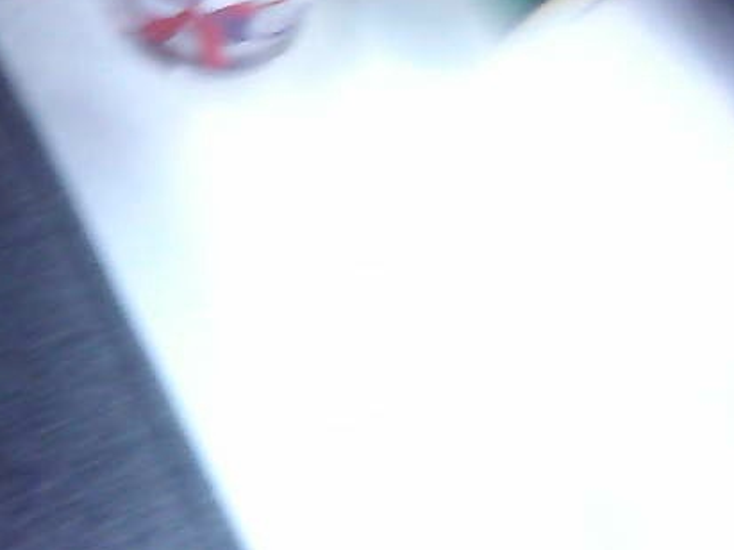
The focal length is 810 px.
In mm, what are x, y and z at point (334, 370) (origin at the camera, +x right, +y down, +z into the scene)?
(-10, 30, 249)

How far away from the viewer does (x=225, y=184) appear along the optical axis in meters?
0.266

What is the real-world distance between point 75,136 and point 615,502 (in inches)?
8.13

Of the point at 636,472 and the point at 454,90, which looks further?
the point at 454,90

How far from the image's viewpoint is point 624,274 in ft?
0.945

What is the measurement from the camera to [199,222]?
25.8 centimetres

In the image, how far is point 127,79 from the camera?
0.897 feet

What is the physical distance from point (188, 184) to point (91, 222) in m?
0.033

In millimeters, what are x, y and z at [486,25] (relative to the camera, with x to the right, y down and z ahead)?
(46, -95, 318)

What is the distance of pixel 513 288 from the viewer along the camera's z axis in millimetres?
275

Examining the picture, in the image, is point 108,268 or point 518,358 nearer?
point 108,268

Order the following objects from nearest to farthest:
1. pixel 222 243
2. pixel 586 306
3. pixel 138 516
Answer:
pixel 138 516, pixel 222 243, pixel 586 306

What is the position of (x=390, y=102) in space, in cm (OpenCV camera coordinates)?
(0.8, -6.2, 29.4)

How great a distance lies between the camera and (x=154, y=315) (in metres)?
0.243

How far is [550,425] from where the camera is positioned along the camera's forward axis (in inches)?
10.19

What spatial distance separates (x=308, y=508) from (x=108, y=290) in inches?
3.32

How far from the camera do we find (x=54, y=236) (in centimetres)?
22.4

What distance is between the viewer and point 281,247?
26.1 cm

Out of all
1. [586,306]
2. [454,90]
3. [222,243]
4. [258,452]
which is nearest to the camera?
[258,452]

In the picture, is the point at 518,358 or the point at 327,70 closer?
the point at 518,358

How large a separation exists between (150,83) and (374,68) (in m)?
0.079

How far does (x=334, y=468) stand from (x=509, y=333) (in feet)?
0.247

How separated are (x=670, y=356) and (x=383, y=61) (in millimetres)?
145
